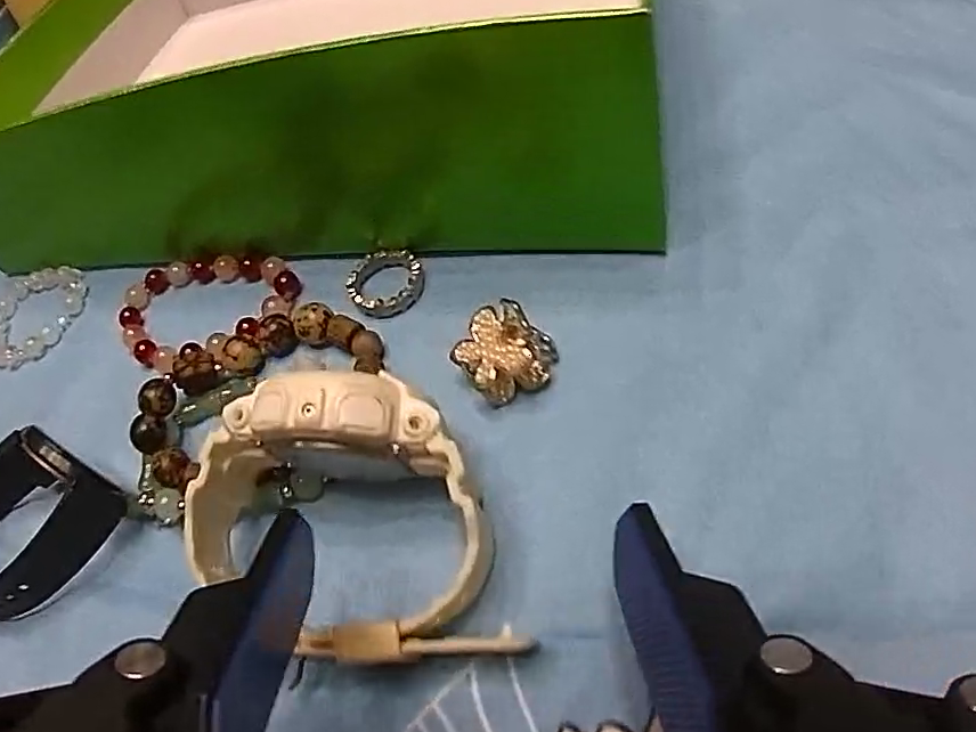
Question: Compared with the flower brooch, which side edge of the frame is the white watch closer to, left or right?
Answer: Left

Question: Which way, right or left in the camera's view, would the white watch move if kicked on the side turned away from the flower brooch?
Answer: Right

